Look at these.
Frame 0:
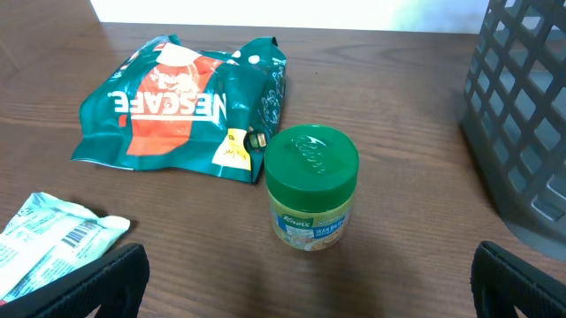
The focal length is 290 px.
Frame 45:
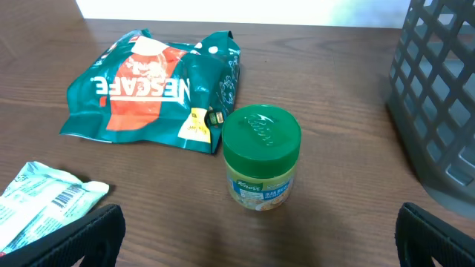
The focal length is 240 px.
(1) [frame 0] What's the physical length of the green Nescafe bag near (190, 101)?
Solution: 19.8 centimeters.
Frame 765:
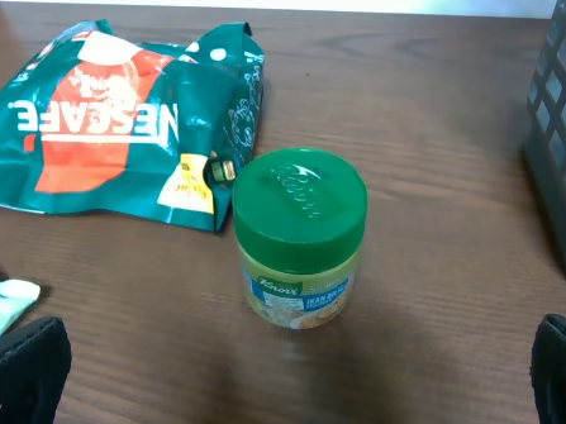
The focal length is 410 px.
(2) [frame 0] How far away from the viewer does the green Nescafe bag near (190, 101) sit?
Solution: 29.0 centimeters.
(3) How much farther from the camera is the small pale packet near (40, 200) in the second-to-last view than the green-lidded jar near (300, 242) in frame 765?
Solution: 3.4 centimeters.
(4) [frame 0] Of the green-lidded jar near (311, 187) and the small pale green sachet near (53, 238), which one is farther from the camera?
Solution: The small pale green sachet.
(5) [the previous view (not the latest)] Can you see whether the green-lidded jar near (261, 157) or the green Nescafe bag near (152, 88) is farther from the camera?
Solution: The green Nescafe bag.
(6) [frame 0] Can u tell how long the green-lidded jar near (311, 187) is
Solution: 9.9 centimeters.
